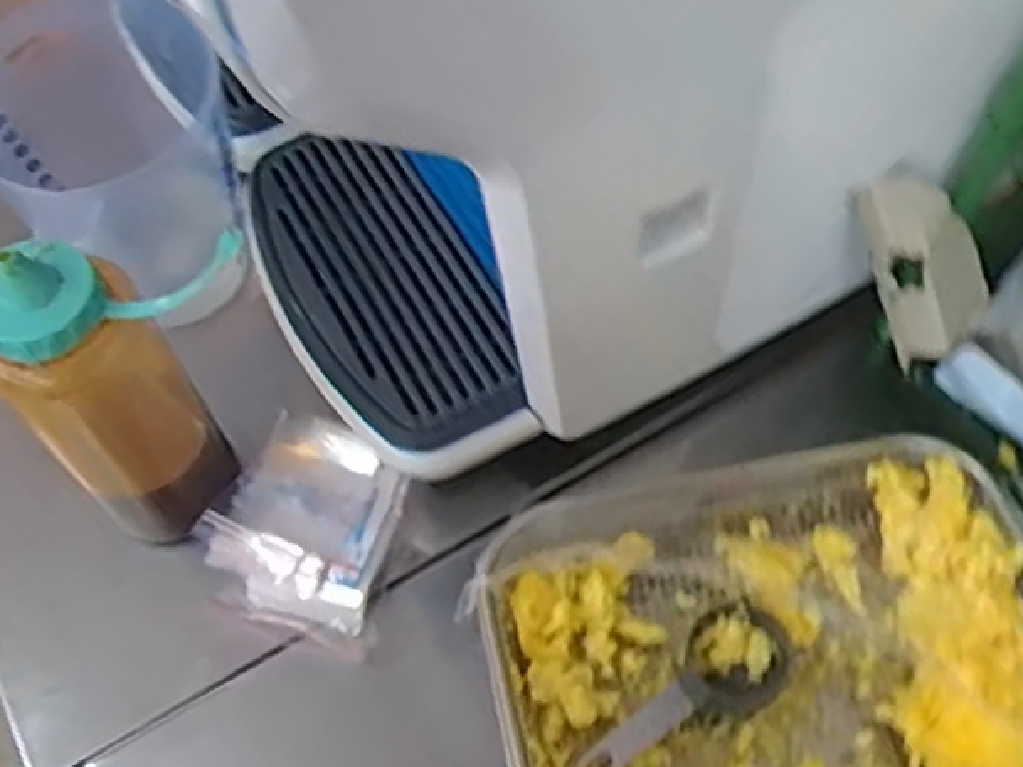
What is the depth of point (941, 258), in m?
0.57
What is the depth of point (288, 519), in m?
0.63
